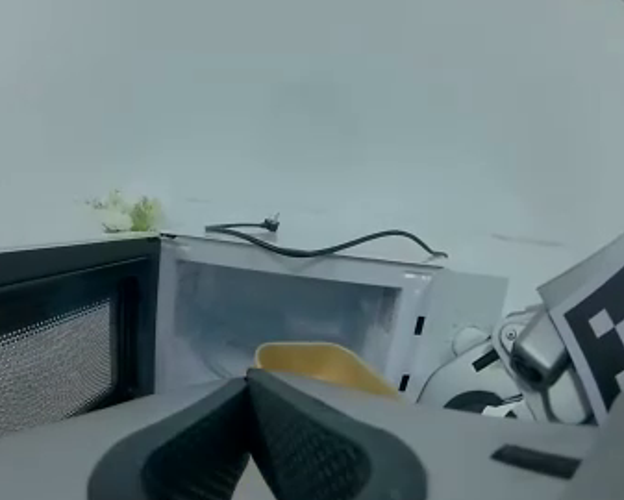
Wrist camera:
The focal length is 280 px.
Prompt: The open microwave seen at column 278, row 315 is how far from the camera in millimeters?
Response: 579

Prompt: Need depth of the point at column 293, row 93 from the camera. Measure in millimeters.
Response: 594

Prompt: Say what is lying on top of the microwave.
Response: A black power cord with a plug is lying on top of the microwave.

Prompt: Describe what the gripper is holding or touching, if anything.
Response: The gripper's dark fingertips are together at the near edge of a yellow object, which they appear to be holding or touching.

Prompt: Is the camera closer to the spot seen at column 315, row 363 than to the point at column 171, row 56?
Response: yes

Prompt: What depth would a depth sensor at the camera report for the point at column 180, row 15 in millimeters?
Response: 545

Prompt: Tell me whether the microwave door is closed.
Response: No, the microwave door is open.

